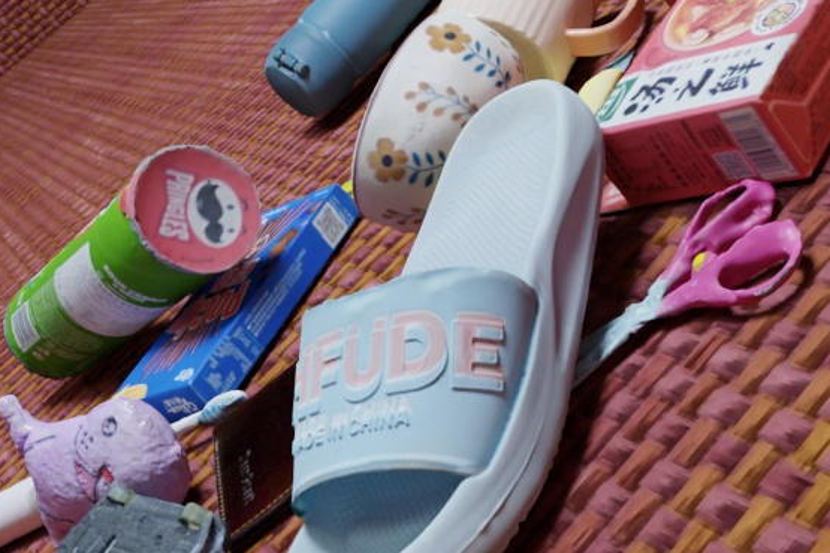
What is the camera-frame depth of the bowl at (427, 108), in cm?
67.3
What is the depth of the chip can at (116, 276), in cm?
79.3
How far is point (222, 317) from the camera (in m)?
0.75
